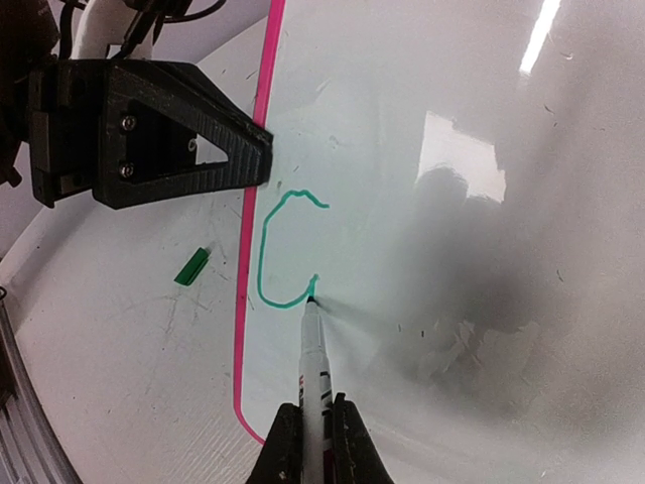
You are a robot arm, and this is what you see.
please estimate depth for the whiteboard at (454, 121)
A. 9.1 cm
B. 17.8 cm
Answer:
A.
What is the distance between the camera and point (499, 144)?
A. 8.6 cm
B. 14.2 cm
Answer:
A.
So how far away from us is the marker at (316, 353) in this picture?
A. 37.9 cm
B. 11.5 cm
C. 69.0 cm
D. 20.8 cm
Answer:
B.
